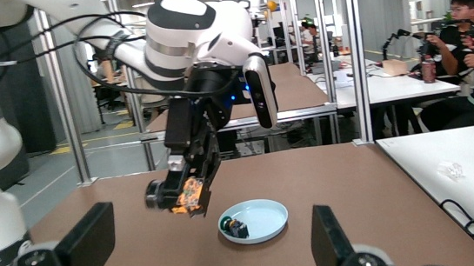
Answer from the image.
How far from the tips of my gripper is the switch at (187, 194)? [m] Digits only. 0.291
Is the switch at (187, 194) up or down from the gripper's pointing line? down
